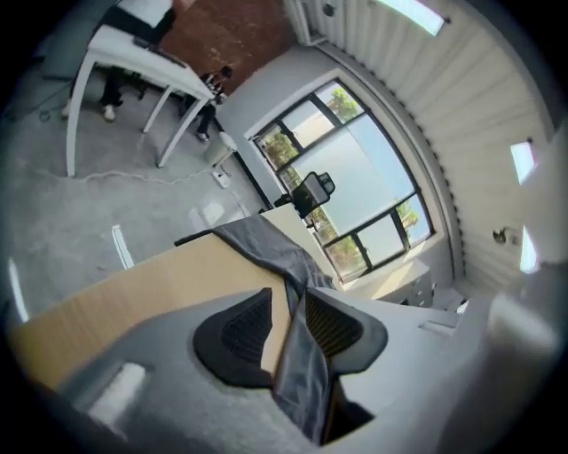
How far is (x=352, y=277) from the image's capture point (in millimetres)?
2401

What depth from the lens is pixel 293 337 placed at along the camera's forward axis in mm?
209

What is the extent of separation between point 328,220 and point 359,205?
0.621 meters

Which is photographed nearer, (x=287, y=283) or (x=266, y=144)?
(x=287, y=283)

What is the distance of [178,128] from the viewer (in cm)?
68.2

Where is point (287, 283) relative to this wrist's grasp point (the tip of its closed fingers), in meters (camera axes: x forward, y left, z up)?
(0.198, 0.002, -0.091)

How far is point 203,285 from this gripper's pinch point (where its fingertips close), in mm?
129

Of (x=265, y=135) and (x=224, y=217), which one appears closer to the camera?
(x=224, y=217)

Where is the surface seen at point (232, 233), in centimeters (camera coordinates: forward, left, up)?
(25.0, 10.2, -1.9)

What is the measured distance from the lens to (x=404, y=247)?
6.672 feet

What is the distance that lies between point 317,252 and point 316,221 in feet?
6.136

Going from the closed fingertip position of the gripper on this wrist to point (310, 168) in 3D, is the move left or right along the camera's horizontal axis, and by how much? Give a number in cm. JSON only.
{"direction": "right", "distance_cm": 43.8}

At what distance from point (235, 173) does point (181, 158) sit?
0.908 meters

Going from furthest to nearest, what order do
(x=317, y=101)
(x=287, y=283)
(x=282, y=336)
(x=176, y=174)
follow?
(x=317, y=101) → (x=176, y=174) → (x=287, y=283) → (x=282, y=336)

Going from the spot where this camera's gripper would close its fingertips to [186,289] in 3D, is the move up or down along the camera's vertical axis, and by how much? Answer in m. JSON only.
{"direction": "down", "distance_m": 0.029}

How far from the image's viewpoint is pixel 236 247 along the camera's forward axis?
0.775 feet

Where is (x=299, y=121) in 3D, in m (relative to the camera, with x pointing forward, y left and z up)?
(2.148, -0.261, 1.918)

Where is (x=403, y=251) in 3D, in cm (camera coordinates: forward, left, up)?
(203.1, -223.2, -52.4)

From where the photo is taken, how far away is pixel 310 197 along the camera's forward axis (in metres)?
1.843

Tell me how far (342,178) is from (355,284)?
6.432ft

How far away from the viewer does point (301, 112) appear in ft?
6.850

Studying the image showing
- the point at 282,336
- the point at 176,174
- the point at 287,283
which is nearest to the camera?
the point at 282,336

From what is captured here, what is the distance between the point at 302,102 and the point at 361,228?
261.3cm

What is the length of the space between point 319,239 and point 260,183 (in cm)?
153.0

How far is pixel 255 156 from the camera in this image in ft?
7.215

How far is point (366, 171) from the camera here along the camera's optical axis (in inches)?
80.48

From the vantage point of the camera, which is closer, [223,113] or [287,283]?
[287,283]
